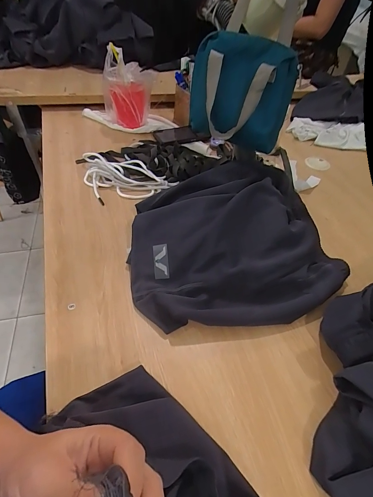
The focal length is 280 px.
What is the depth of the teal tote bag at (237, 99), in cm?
52.6
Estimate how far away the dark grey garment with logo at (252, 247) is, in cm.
48.7
